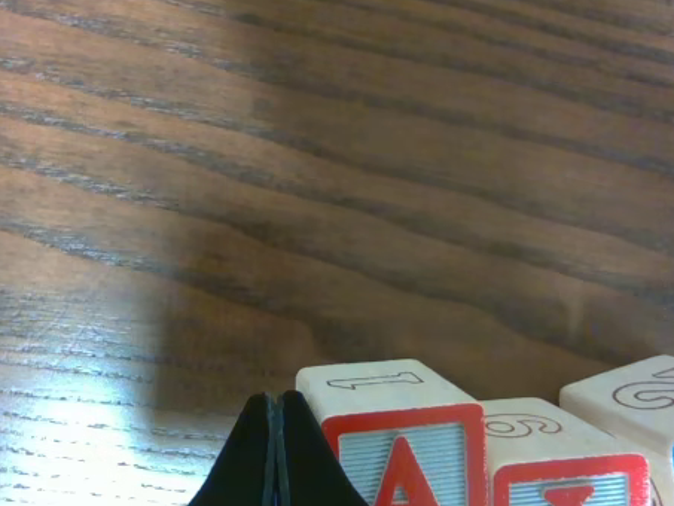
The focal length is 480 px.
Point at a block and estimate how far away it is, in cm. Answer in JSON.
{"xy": [400, 420], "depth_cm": 8.1}
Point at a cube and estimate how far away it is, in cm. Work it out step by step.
Position in the image: (569, 475)
Endpoints: (488, 459), (646, 459)
Size in pixels = 646 − 488 = 158 px
Real size ≈ 2.9 cm
Depth = focal length × real size / size in pixels = 480 × 2.9 / 158 = 8.8 cm
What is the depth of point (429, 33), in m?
0.11
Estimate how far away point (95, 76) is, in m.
0.11
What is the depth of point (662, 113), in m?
0.12
